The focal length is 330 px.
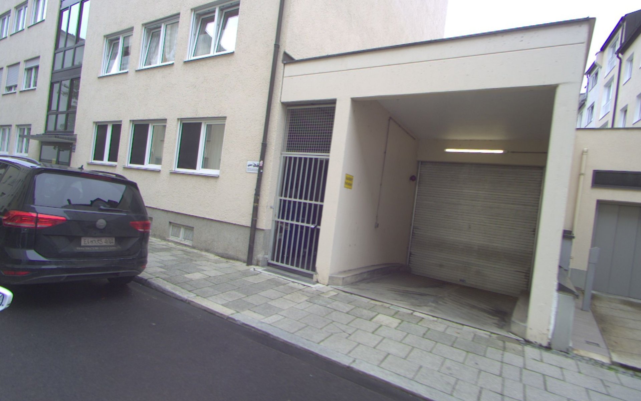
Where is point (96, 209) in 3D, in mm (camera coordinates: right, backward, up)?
(-2820, -4131, -3)

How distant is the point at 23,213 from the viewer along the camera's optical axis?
3.57 meters

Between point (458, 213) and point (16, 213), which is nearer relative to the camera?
point (16, 213)

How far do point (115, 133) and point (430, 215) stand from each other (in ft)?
32.7

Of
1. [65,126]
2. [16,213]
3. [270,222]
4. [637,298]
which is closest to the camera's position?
[16,213]

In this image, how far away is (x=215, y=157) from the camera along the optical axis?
8454mm

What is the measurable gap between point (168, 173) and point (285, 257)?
373 cm

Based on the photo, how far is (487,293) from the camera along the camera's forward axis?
7.57 metres

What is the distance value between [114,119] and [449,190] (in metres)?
10.3

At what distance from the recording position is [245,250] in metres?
7.03

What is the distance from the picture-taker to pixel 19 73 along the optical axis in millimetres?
14729

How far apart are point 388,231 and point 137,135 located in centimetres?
759

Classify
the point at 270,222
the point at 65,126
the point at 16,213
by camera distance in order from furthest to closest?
the point at 65,126 → the point at 270,222 → the point at 16,213

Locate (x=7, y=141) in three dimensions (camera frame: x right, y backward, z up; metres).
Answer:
(-14.62, -15.33, 3.03)

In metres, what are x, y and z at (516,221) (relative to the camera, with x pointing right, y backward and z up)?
(5.04, -8.53, -0.30)

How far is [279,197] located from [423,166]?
5.03m

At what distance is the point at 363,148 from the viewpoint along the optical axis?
21.4 ft

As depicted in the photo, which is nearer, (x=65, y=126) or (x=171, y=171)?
(x=171, y=171)

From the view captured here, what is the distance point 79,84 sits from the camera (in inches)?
449

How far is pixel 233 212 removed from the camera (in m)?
7.28

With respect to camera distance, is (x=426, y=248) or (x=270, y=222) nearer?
(x=270, y=222)

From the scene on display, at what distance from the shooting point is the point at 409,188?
9344 millimetres

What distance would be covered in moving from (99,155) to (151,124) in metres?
2.97
